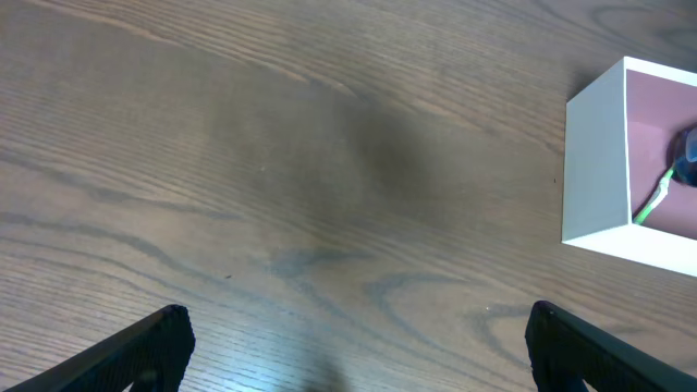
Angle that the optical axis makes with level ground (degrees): 72
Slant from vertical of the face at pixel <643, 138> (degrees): 89
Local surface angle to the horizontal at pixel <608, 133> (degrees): 88
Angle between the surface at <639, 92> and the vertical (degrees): 2
